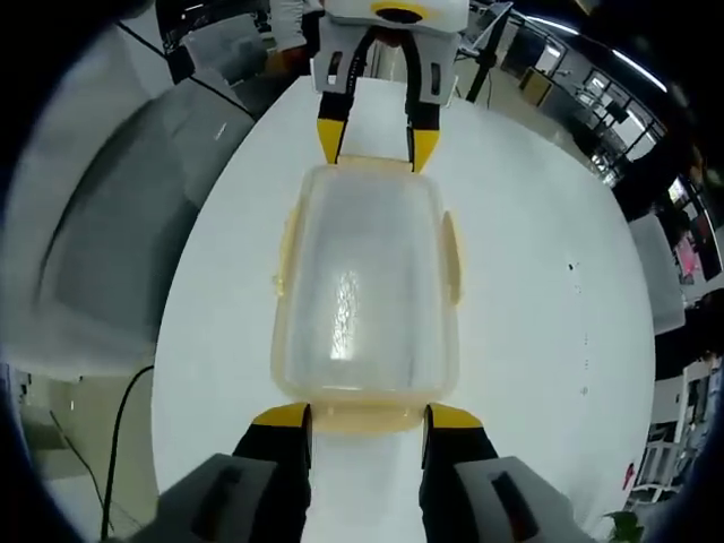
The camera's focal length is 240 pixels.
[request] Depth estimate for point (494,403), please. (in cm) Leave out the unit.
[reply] 22.1
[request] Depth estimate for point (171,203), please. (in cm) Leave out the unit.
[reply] 24.6
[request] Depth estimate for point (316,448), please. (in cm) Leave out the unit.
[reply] 19.2
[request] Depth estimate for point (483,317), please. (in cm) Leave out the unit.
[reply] 25.3
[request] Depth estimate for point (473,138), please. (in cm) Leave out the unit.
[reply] 38.0
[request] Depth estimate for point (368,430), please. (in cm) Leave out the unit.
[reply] 11.6
